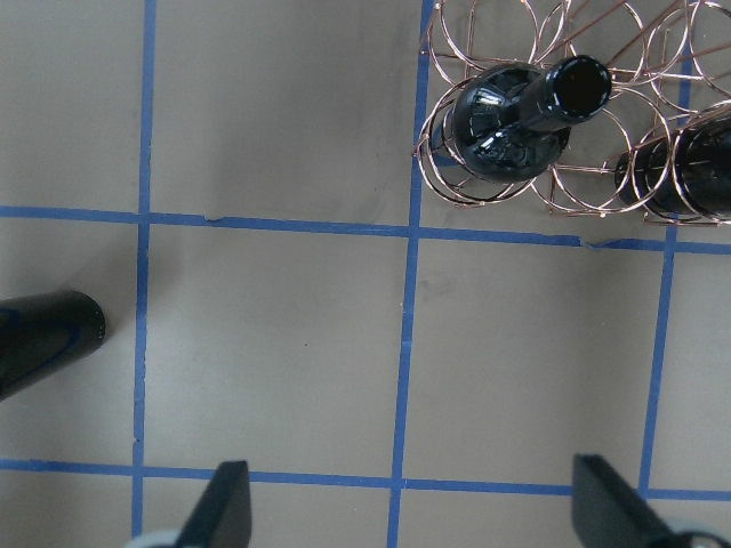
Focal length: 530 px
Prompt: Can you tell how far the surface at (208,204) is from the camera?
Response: 48.2 cm

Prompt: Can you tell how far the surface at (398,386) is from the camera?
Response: 49.9 cm

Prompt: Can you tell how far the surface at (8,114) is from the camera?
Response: 47.2 cm

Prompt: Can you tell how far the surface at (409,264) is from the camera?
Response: 48.9 cm

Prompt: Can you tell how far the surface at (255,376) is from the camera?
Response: 49.6 cm

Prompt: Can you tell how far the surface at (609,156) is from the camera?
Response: 48.1 cm

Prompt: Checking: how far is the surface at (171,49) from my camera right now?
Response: 46.8 cm

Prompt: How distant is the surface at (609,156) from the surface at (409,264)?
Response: 20.5 cm

